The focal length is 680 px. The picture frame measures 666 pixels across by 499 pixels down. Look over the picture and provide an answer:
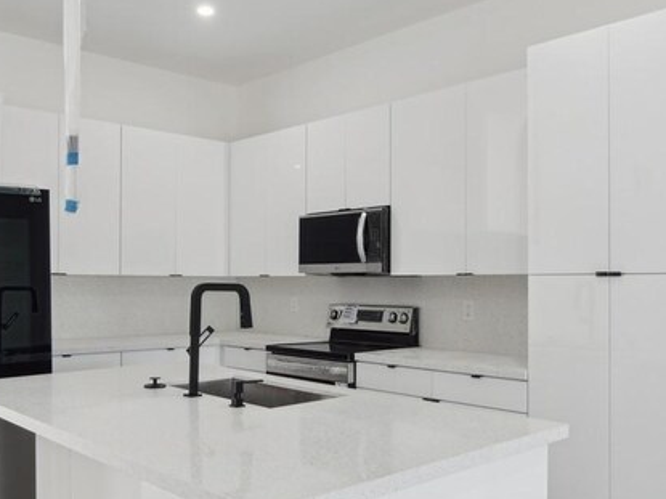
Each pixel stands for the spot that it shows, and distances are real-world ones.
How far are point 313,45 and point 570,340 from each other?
2753 millimetres

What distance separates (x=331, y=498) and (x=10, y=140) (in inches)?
141

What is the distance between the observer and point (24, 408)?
2.07m

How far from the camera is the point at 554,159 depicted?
3125 millimetres

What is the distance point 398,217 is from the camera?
401cm

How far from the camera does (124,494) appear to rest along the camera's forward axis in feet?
6.94

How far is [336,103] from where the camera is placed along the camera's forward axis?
16.1 ft

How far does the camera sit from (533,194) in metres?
3.18

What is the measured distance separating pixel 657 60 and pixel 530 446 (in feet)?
5.99

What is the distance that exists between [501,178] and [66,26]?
2325mm

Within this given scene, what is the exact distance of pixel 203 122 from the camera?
18.0 ft

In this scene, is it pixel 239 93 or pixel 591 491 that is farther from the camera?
pixel 239 93

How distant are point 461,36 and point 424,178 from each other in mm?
968

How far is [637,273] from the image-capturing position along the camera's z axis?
2840 mm

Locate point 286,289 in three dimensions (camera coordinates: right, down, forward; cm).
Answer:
(-36, 31, 523)

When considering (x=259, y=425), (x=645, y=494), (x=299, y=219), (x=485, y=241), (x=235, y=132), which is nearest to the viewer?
(x=259, y=425)

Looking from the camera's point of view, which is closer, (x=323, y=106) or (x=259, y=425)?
(x=259, y=425)

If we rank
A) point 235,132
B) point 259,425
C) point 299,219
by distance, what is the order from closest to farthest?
point 259,425 → point 299,219 → point 235,132

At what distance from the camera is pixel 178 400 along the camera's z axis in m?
2.24

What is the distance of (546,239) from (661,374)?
731 mm

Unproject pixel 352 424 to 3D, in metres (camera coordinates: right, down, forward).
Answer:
(0.05, 0.49, 1.88)

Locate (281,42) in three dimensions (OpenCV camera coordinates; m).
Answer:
(-0.35, -1.40, 4.67)

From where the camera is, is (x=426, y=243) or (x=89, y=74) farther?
(x=89, y=74)
